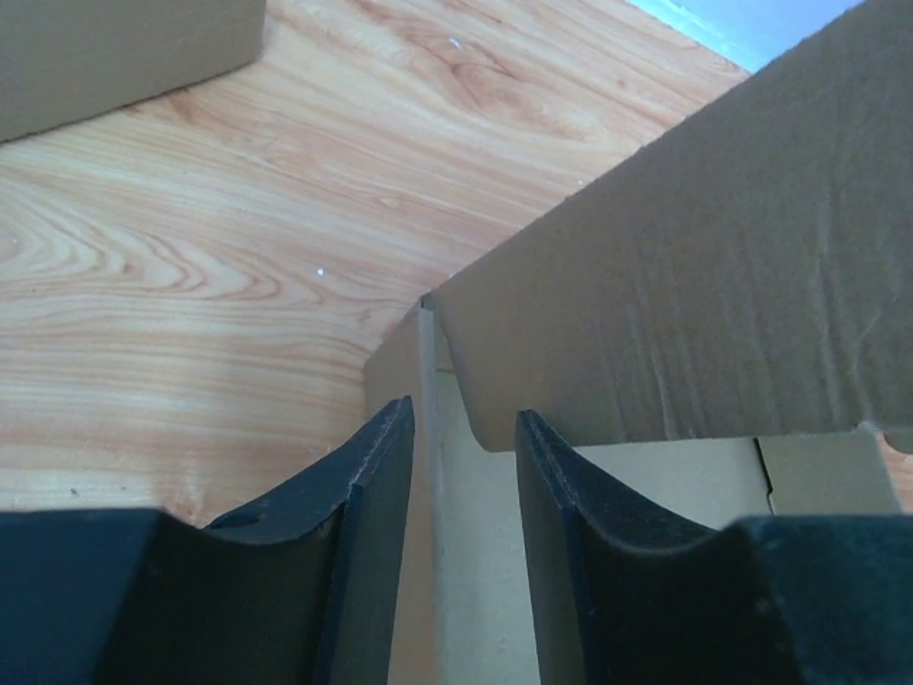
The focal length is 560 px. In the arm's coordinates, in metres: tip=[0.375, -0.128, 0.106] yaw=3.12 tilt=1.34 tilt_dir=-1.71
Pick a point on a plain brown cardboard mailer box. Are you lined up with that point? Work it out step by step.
Plain brown cardboard mailer box: pixel (702, 317)
Spot straight below the gripper: (429, 436)
Gap right in the image ≈ 0.018 m
Gap up in the image ≈ 0.004 m
Image right, in the arm's axes = (cos(yaw), sin(yaw)) = (cos(3.12), sin(3.12)) = (-1.000, 0.022)
Image up, in the arm's axes = (-sin(yaw), cos(yaw)) = (-0.022, -1.000)
Move = gap right × image right + gap up × image up = 0.018 × (-1.000, 0.022) + 0.004 × (-0.022, -1.000) = (-0.018, -0.004) m
New position = tip + move = (0.375, -0.128) + (-0.018, -0.004) = (0.357, -0.132) m
Length of the move = √((-0.018)² + (-0.004)²) = 0.018 m
Lined up (within 0.02 m)? 0.018 < 0.02, so yes
